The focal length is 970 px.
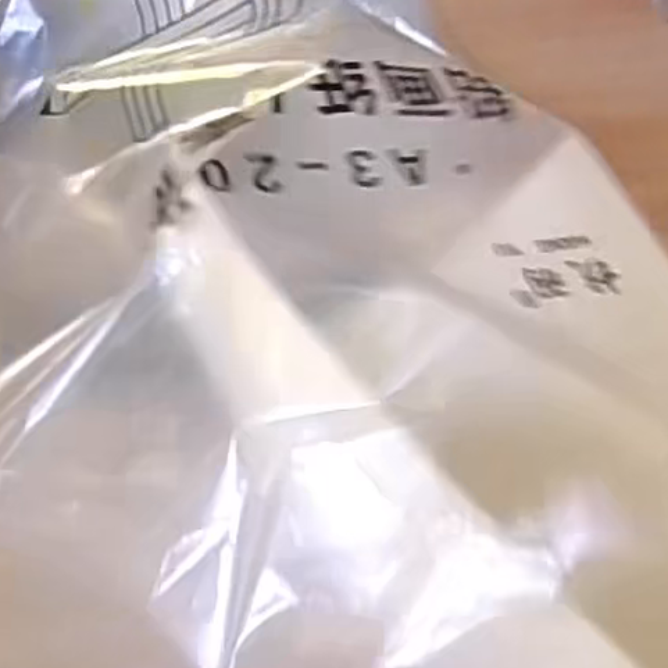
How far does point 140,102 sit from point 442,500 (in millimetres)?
234

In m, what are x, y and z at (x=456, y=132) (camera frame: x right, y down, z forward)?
(0.042, -0.070, 0.346)

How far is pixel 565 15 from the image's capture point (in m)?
0.662

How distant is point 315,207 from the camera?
11.81 inches

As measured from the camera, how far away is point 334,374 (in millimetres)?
265

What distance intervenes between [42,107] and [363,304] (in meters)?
0.247

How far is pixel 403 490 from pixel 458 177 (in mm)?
131

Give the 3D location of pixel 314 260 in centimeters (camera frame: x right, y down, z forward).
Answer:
(-0.6, -2.2, 28.8)

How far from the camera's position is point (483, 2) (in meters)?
0.670

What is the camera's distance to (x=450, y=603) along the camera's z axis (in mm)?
231

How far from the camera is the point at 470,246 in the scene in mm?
322

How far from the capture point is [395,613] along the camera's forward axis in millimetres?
234

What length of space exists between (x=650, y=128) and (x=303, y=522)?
440mm

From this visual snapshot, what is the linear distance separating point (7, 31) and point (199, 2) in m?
0.116

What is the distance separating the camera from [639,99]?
0.621 metres

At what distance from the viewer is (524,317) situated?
12.14 inches

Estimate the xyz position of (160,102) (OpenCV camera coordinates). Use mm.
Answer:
(-71, -94, 390)

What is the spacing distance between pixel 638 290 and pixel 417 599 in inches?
5.89
